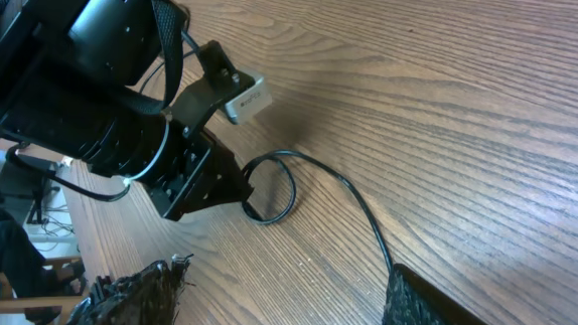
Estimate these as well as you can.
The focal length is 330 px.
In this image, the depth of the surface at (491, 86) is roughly 25.1 cm.
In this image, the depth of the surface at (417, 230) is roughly 26.0 cm.
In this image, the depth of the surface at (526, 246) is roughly 21.6 cm.
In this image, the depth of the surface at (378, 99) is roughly 30.9 cm.
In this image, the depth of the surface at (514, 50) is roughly 24.7 cm.
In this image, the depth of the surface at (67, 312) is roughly 149.7 cm.
